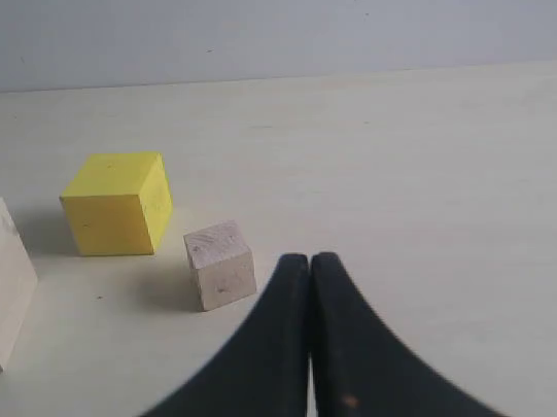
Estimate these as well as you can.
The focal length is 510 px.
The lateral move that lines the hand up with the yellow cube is 135 mm to the left.
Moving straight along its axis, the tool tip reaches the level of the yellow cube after 241 mm.
